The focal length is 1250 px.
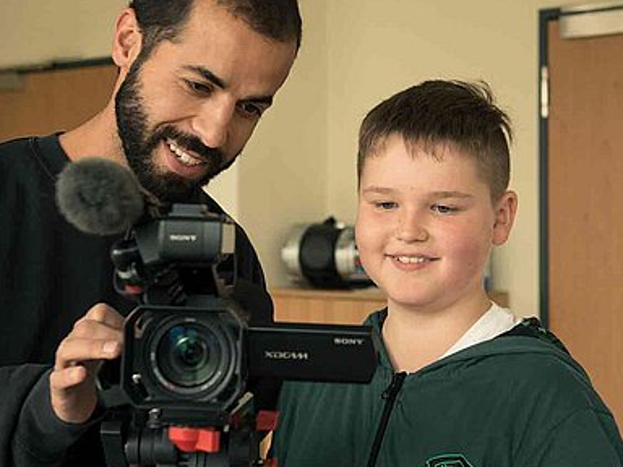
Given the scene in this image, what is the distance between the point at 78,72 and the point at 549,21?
2149 mm

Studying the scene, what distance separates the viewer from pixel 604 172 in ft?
13.5

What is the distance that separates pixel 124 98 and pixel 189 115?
4.2 inches

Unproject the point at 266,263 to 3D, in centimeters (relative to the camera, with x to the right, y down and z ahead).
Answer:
(-16, 11, 457)

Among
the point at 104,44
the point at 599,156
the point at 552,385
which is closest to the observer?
the point at 552,385

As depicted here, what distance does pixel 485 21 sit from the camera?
4.38 metres

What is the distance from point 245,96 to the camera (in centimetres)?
146

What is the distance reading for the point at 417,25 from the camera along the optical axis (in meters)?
4.56

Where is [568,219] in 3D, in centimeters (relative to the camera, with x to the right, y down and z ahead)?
(86, -5, 419)

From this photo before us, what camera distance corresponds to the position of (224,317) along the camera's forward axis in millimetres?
1119

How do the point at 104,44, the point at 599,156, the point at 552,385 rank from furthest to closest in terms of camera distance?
1. the point at 104,44
2. the point at 599,156
3. the point at 552,385

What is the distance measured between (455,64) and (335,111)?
564 mm

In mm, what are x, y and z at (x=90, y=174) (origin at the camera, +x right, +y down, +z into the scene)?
(-191, -51, 1071)

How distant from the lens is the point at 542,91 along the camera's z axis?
4228mm

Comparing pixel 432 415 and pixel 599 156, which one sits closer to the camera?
pixel 432 415

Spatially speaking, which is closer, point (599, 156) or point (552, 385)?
point (552, 385)

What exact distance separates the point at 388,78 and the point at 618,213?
1.03 metres

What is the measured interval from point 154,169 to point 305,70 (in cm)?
329

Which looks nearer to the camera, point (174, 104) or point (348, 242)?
point (174, 104)

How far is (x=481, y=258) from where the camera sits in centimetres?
155

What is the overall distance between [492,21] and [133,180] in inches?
135

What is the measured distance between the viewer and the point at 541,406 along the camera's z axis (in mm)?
1407

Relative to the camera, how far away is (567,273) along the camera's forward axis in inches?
165
